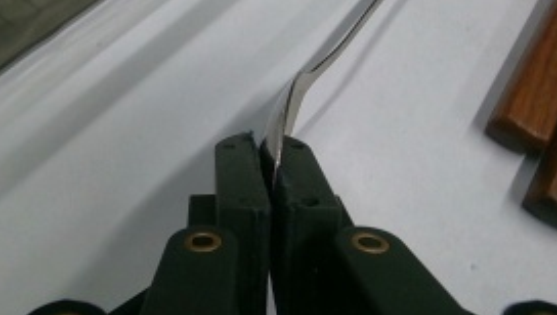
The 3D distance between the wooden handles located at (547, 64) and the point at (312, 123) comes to 0.077 meters.
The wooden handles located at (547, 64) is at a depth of 0.150 meters.
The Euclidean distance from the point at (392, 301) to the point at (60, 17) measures 0.120 meters.
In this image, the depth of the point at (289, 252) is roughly 0.079 meters.
